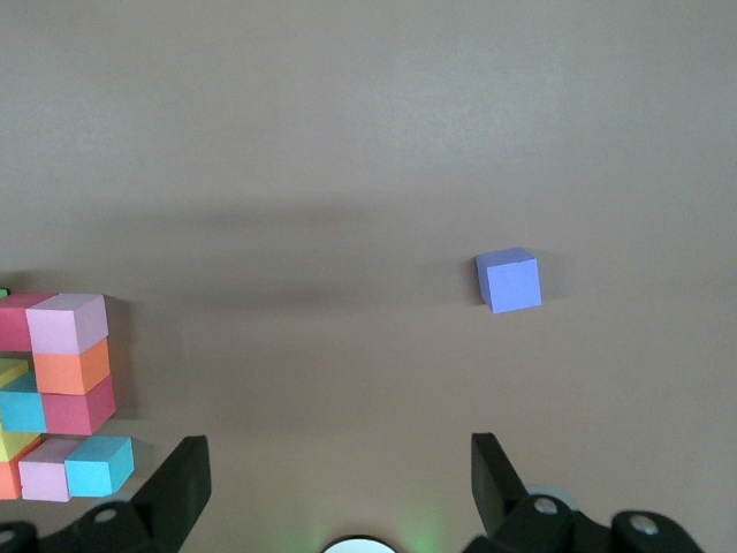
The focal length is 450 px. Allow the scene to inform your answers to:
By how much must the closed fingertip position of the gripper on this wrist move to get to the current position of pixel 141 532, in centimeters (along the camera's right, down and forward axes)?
(-4.1, -0.2, -6.4)

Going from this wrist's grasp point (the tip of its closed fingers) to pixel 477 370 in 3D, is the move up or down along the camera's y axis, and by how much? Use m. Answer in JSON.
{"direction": "down", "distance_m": 0.068}

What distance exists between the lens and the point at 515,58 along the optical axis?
1.696 feet

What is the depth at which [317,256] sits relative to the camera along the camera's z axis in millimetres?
583

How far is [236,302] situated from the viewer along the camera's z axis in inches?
23.69

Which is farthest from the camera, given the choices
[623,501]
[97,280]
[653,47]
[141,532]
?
[623,501]

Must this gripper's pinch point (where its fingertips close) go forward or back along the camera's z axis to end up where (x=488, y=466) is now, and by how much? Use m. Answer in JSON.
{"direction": "back", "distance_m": 0.035}

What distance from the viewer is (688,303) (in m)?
0.589

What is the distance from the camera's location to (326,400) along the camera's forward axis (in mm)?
637

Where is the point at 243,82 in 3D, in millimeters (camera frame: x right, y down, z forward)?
(-153, -234, 530)

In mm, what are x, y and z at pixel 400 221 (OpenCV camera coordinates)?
(37, -72, 569)

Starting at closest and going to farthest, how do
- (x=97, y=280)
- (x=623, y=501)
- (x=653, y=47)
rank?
(x=653, y=47) → (x=97, y=280) → (x=623, y=501)

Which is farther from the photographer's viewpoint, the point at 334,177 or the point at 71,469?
the point at 71,469

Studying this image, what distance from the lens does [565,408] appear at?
63.2 cm

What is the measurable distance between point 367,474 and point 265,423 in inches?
6.76

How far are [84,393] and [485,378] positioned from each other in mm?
536

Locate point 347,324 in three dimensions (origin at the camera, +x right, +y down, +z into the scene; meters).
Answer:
(-0.032, 0.062, 0.606)

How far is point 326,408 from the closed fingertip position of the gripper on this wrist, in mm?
496

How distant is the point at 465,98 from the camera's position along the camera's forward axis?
530mm

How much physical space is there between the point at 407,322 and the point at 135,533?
515mm

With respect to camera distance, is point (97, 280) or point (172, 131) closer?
point (172, 131)

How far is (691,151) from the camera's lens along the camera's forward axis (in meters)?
0.539

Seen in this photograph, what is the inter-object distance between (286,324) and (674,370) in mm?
541

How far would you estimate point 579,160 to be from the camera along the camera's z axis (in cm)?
54.5

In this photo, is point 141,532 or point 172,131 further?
point 172,131

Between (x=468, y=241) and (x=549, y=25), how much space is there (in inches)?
10.39

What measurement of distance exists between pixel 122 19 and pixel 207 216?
0.797ft
